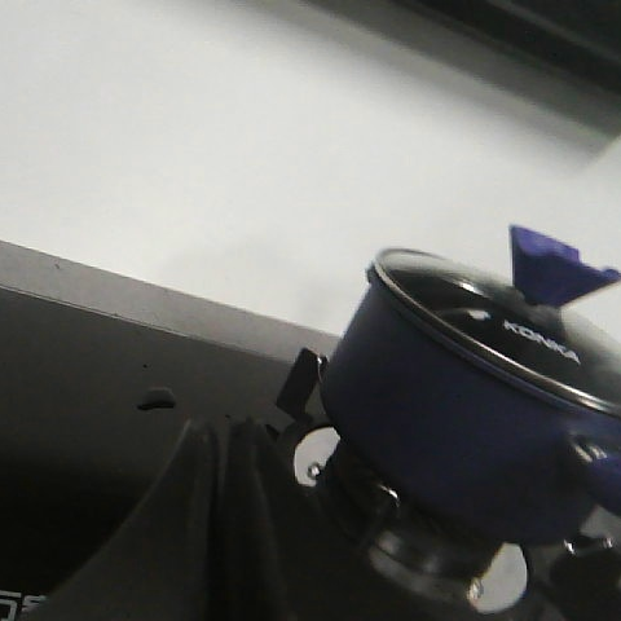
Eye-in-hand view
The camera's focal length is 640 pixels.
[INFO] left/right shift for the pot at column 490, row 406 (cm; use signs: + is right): 11.9
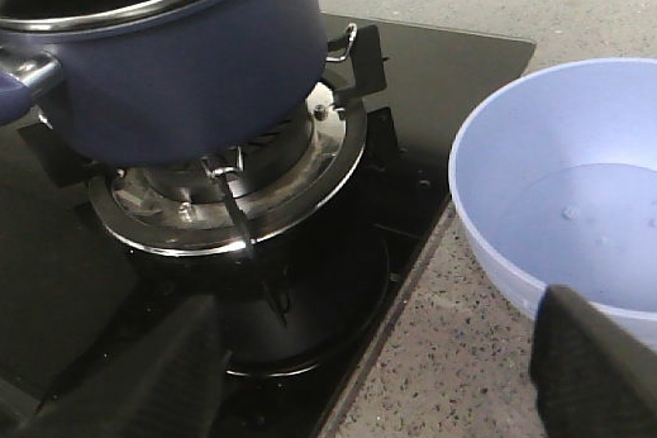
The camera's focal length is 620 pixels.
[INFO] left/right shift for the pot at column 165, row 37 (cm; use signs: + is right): -8.8
